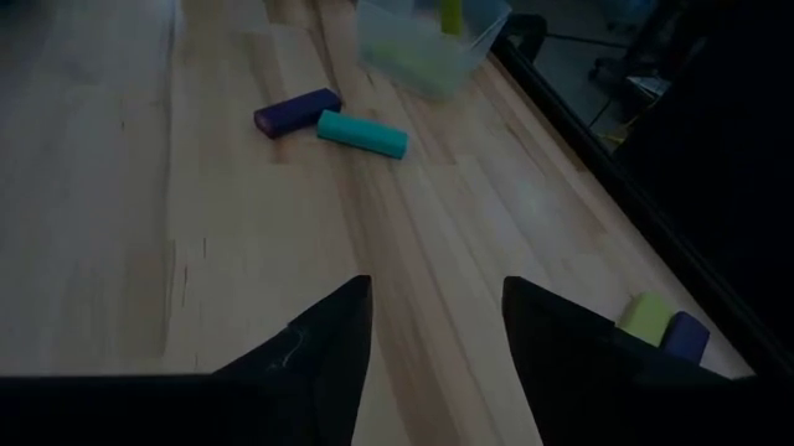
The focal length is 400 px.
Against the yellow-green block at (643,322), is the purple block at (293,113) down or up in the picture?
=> Up
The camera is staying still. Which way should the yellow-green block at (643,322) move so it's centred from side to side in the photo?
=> Left
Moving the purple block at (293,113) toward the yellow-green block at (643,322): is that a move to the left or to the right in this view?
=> Right
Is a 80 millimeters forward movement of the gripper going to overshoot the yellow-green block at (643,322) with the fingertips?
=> No
